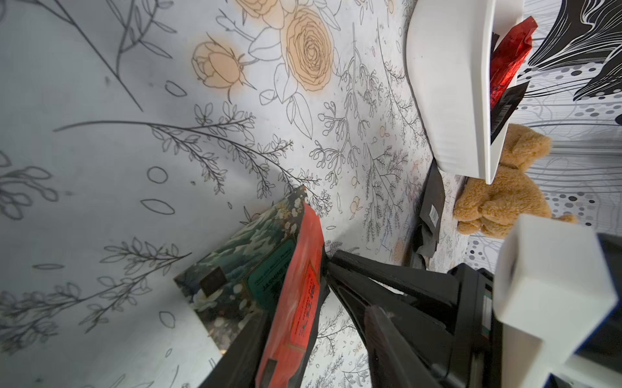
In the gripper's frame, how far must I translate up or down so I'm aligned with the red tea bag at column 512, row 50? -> Up by 11.3cm
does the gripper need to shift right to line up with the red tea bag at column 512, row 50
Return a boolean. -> True
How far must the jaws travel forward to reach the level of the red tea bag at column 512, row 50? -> 21.3cm
